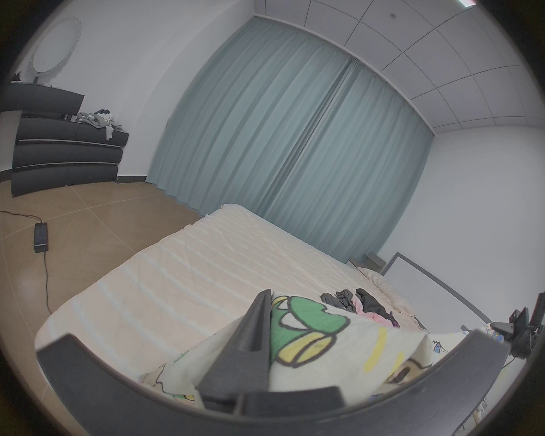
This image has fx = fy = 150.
> Give me the range from the camera to the surface at (214,277). Answer in feet.
1.4 feet
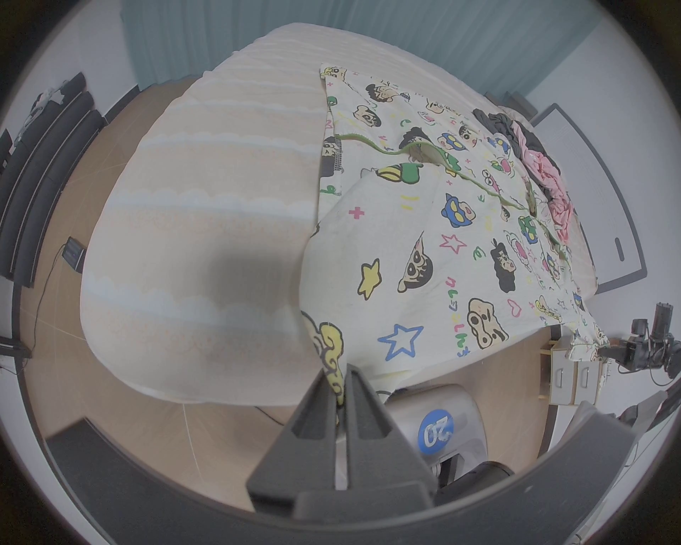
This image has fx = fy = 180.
> Give me the range from the camera to the surface at (212,174). Answer in feet.
0.4 feet
